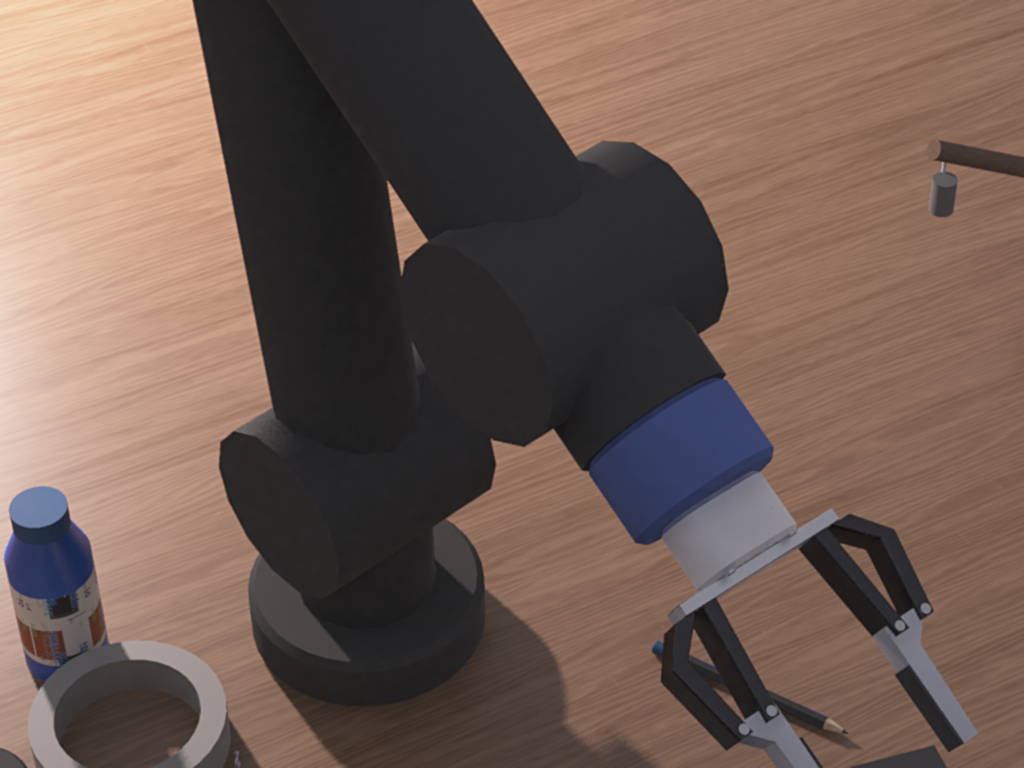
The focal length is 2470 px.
> Which is closer to the camera if you compare the bottle near (52, 582) and pixel (723, 427)? Answer in a sentence.
The nearer to the camera, of the bottle near (52, 582) and pixel (723, 427), is pixel (723, 427).
> What's the camera depth reading for the cap near (943, 194)? Answer in a sentence.
As far as I can tell, the cap near (943, 194) is 1.34 meters from the camera.
> Estimate the camera's range to pixel (421, 601). Answer in a sentence.
As far as I can tell, pixel (421, 601) is 1.31 meters from the camera.
> What depth would a depth sensor at the camera report for pixel (513, 506)? Answer in a sentence.
The distance from the camera to pixel (513, 506) is 1.42 meters.
> Work out how far pixel (619, 184) is from the camera's viewpoint. Answer in a sentence.
The picture puts pixel (619, 184) at a depth of 1.05 meters.
> Which has the larger depth value, pixel (370, 382) or pixel (203, 276)? Answer in a sentence.
In this photo, of pixel (370, 382) and pixel (203, 276), the more distant one is pixel (203, 276).
> Could you tell me how far apart the bottle near (52, 582) and pixel (619, 184) really are? Answer in a sentence.
From the bottle near (52, 582) to pixel (619, 184) it is 0.40 meters.
